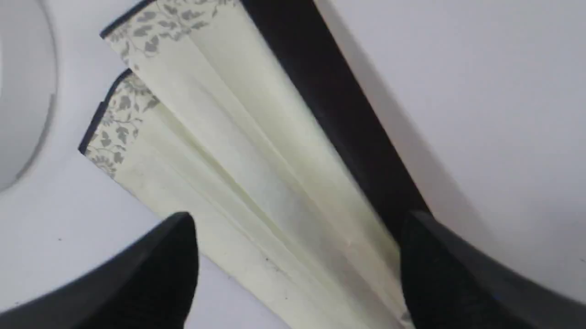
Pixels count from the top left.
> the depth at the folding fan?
It's 0.189 m away.
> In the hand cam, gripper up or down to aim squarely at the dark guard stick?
Move up in the image.
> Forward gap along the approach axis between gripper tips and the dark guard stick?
About 0.062 m, forward only.
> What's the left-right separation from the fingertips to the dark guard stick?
For the dark guard stick: 0.018 m to the right.
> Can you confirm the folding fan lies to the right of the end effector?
no
